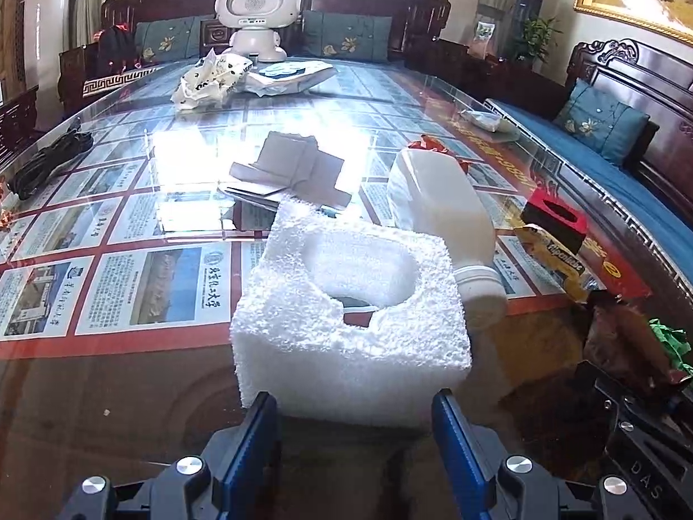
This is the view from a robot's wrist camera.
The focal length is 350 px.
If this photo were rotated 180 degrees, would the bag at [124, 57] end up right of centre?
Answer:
yes
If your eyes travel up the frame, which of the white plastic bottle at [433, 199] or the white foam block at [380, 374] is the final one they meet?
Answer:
the white plastic bottle
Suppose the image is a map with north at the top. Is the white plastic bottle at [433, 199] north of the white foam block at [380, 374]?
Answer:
yes
